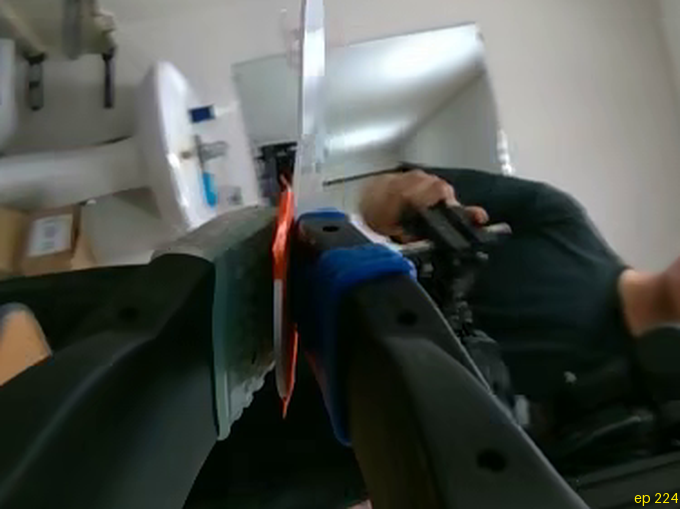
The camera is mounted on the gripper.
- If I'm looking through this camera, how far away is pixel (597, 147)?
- About 2.36 m.
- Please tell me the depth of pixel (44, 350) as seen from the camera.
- It's about 0.68 m away.
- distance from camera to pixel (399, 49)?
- 2.42 m.
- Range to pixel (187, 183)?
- It's 2.16 m away.
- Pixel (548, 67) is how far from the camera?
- Roughly 2.35 m from the viewpoint.
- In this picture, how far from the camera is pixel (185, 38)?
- About 2.38 m from the camera.
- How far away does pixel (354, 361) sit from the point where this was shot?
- Looks like 0.09 m.
